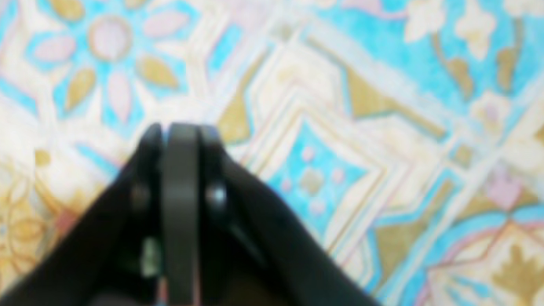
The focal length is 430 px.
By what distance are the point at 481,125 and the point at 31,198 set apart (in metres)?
0.16

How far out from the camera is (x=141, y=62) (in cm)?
15.3

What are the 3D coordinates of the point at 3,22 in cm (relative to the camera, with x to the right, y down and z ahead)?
(-10.1, -5.0, 14.9)

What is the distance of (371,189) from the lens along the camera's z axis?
0.514 ft

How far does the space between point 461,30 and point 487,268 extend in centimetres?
8.0

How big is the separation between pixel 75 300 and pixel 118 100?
0.10 metres

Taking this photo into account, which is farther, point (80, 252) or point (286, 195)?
point (286, 195)

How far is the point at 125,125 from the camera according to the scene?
5.93 inches

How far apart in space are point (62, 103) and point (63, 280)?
0.343 ft

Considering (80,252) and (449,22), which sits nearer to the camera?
(80,252)

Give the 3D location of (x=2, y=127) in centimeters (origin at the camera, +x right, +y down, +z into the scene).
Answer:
(-10.1, -1.0, 14.6)

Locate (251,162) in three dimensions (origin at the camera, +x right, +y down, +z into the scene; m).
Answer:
(-0.008, 0.003, 0.154)

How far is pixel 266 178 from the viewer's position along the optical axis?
6.08 inches

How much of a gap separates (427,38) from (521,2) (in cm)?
3.2

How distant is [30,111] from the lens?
0.15 m

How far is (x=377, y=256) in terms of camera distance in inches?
6.09

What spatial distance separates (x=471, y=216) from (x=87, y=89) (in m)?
0.14

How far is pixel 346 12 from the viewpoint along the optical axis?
6.32 inches

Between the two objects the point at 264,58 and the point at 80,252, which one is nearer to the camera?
the point at 80,252

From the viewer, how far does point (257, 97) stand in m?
0.16

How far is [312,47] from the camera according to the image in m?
0.16
